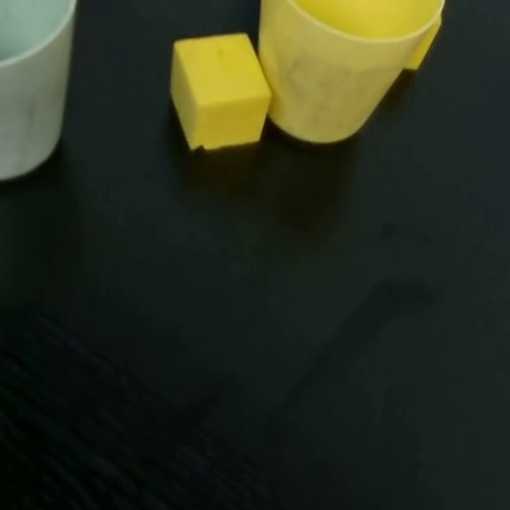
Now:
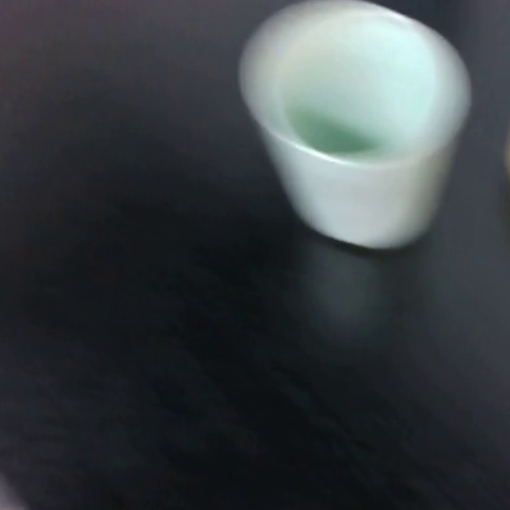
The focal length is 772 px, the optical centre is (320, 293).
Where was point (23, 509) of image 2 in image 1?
out of view
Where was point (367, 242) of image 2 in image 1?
out of view
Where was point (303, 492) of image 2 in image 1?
out of view
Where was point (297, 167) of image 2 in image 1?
out of view
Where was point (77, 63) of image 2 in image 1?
out of view
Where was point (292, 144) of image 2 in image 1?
out of view
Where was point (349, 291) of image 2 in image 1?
out of view
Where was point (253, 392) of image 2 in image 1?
out of view
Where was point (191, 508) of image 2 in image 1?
out of view
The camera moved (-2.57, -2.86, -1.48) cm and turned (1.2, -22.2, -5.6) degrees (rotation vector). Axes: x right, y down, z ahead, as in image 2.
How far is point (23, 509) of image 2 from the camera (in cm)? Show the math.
Match in image 1: out of view, so can't triangulate
Estimated depth ≈ 34.1 cm
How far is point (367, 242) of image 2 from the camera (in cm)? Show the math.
Match in image 1: out of view, so can't triangulate
Estimated depth ≈ 37.9 cm
